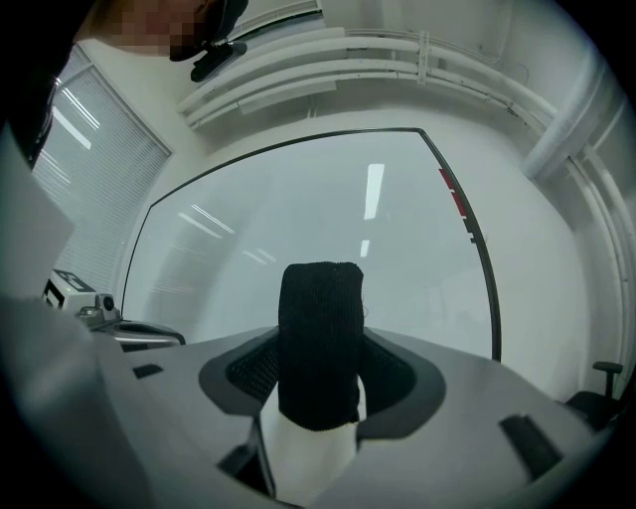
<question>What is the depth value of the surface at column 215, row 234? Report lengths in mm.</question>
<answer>313 millimetres</answer>
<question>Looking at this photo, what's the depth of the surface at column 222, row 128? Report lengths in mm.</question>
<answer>1305 millimetres</answer>
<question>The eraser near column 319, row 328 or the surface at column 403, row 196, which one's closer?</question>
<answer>The eraser near column 319, row 328</answer>
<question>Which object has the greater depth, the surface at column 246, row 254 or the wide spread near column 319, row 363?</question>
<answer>The surface at column 246, row 254</answer>
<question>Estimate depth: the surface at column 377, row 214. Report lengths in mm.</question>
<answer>248 millimetres</answer>
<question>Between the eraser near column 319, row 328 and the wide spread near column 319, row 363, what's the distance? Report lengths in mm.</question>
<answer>23 millimetres</answer>
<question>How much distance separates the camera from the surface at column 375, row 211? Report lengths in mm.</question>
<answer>251 millimetres</answer>
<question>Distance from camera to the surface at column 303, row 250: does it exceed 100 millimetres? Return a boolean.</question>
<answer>True</answer>
